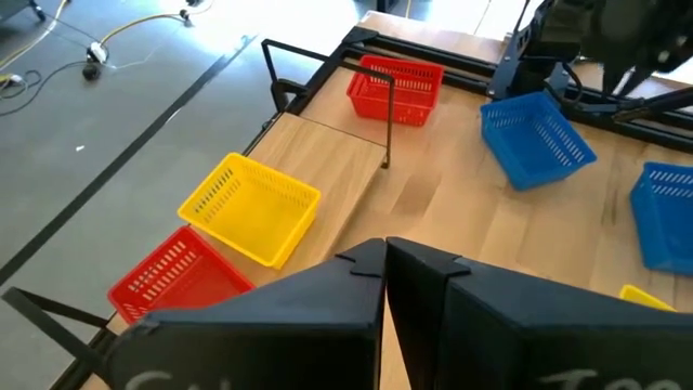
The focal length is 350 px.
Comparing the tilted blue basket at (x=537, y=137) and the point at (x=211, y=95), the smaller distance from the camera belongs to the tilted blue basket at (x=537, y=137).
